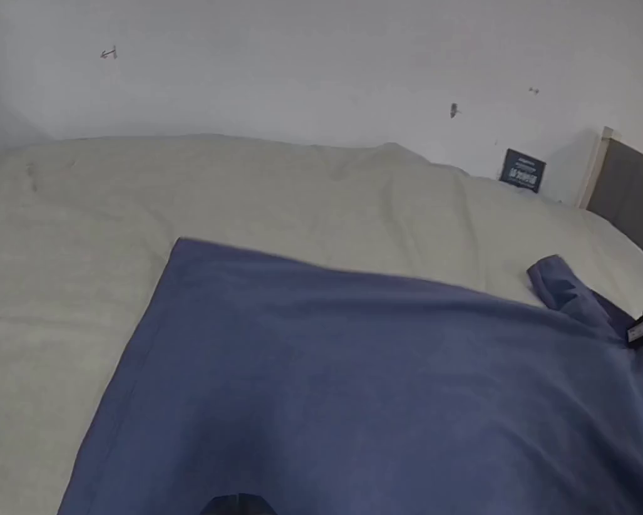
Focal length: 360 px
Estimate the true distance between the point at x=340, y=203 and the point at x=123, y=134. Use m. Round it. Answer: 0.77 metres
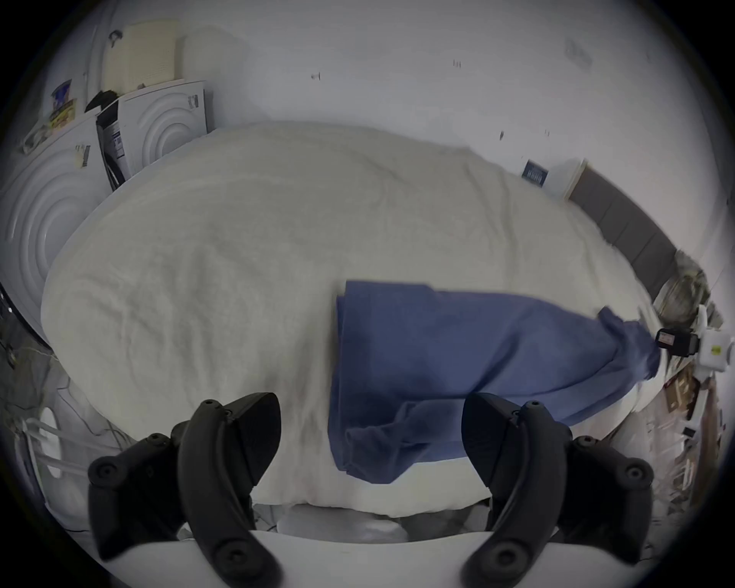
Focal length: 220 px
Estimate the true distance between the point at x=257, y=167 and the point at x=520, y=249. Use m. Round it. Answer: 0.53 metres
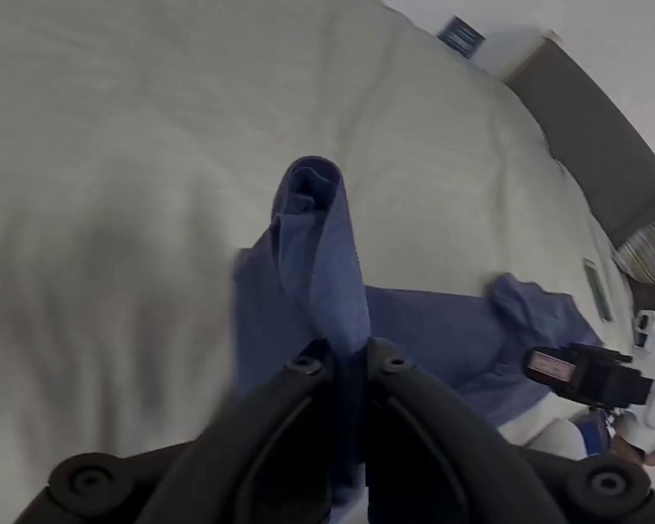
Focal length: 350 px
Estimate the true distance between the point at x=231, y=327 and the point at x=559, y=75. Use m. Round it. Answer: 1.35 metres
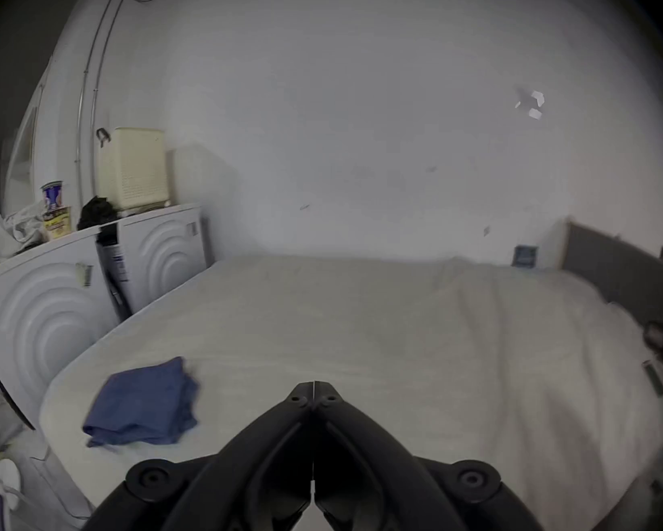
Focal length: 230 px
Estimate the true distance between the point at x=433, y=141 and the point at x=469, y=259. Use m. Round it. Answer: 0.64 metres
